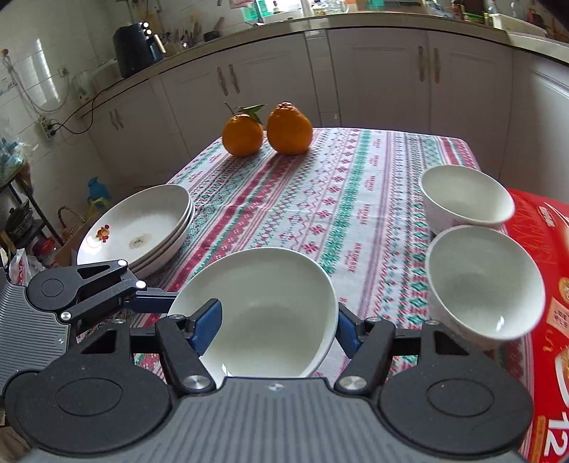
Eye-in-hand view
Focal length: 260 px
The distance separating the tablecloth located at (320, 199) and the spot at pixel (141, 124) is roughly 1430 millimetres.
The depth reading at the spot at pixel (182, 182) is 463 millimetres.
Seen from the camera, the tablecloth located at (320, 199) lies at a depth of 342 millimetres.
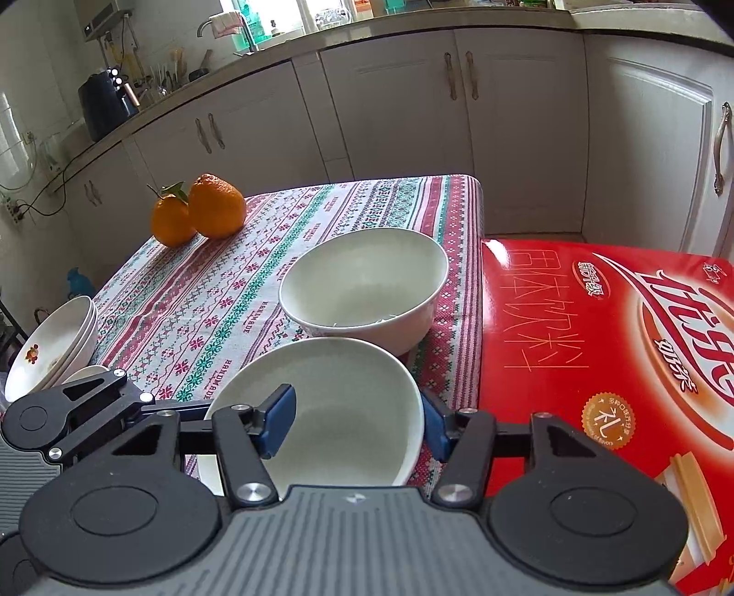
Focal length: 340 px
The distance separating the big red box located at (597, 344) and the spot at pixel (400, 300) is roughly 154 millimetres.
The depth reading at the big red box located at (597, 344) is 202 millimetres.
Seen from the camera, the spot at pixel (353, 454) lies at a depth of 156 millimetres.
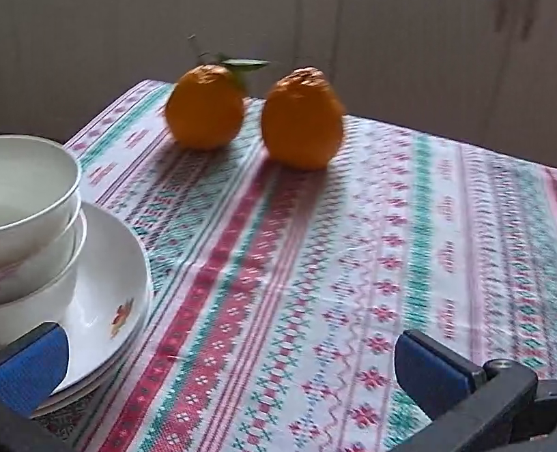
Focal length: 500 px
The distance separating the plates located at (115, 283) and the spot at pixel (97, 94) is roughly 1066 millimetres.
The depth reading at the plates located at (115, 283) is 308 millimetres.
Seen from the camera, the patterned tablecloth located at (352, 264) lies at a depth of 385 millimetres.
